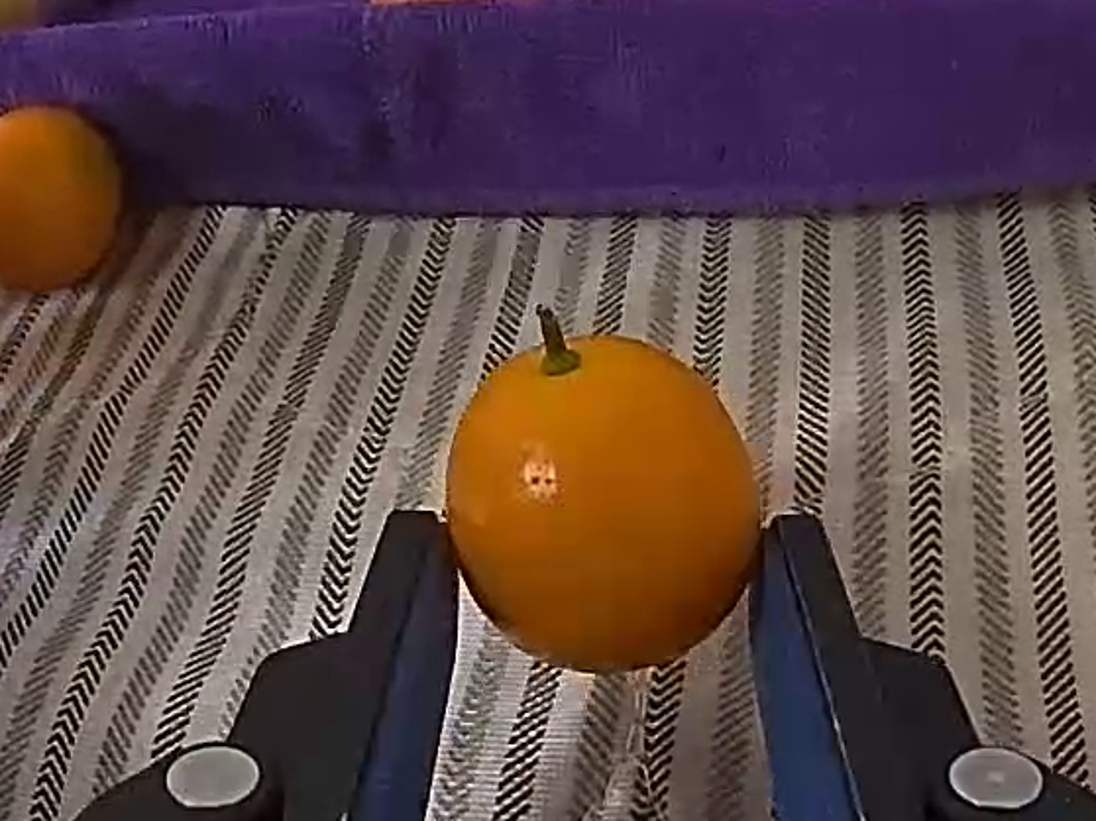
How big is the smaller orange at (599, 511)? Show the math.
Real size ~ 3.2 cm
Opposite edges: (549, 662), (654, 347)
Size in the image = sqrt((654 - 549)**2 + (662 - 347)**2) = 332 px
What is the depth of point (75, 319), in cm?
20.4
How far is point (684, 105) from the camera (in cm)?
18.5
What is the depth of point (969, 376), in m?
0.165
